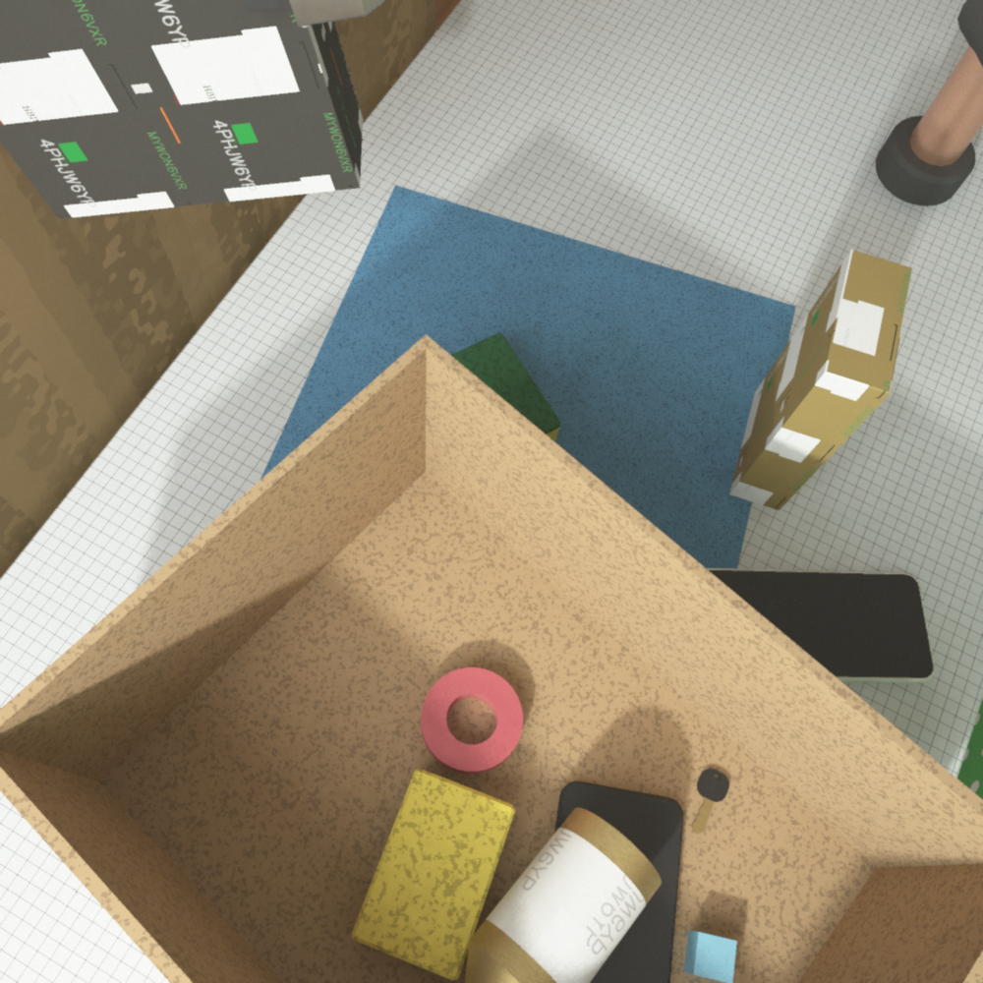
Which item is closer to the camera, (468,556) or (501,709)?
(501,709)

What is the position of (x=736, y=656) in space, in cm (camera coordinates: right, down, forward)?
(13.3, 8.9, 50.9)

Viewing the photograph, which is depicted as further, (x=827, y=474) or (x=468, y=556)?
(x=827, y=474)

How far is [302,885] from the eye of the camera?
0.560 metres

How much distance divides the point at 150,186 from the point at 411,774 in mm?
394

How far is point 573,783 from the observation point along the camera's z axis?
58.5 cm

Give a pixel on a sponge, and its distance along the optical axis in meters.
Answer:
(434, 874), 0.535 meters

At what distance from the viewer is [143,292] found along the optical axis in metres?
0.949

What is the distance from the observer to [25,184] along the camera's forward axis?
28.84 inches

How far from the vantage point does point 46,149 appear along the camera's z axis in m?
0.542

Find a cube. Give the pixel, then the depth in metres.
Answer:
[710, 956], 0.539 metres

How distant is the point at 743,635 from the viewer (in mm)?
485

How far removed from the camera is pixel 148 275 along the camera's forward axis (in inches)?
37.19

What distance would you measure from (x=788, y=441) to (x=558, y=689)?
0.216m

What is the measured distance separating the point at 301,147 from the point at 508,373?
0.212 meters

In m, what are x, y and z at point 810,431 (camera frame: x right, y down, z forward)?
(0.194, -0.037, 0.574)

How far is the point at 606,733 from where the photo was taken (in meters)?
0.606

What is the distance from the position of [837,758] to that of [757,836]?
0.107 m
